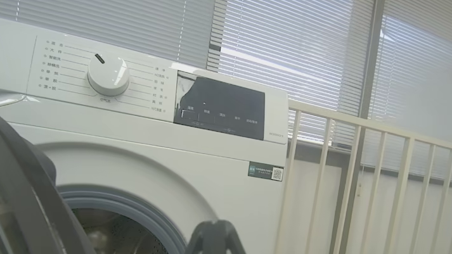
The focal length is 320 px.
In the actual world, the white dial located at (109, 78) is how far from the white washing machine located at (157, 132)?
9.2cm
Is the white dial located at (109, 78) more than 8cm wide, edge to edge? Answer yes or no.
No
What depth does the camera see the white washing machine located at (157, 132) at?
44.4cm
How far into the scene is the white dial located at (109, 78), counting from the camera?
40.6cm
